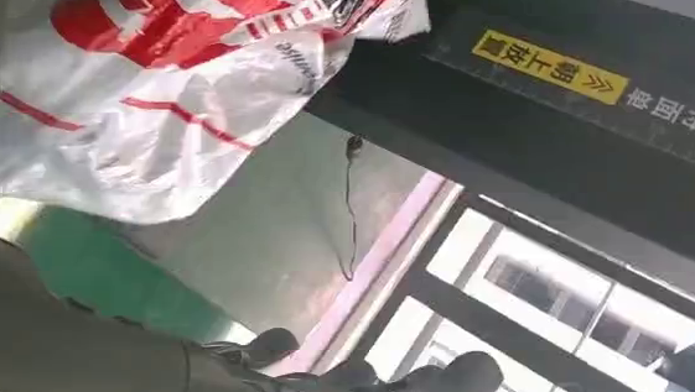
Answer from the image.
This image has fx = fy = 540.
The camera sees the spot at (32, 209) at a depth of 32.7 cm.
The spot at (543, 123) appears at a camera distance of 30.6 cm.
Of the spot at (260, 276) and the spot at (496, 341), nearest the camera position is the spot at (260, 276).
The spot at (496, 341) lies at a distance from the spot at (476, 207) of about 86.9 cm.
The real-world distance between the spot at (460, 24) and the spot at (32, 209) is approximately 29.2 cm.
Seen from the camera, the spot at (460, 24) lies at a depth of 35.7 cm.
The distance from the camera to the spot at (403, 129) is 33.2 cm.
